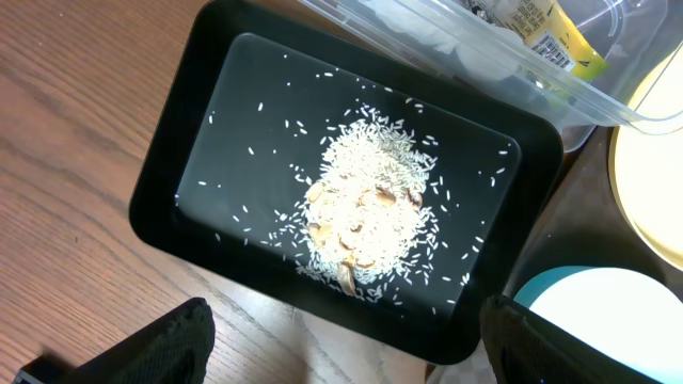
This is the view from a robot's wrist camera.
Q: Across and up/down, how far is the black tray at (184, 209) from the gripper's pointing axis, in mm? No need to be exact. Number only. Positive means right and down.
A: -133, 67
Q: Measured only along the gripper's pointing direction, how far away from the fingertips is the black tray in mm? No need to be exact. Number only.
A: 182
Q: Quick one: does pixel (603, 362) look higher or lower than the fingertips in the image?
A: lower
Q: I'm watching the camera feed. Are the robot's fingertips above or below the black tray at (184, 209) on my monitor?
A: below
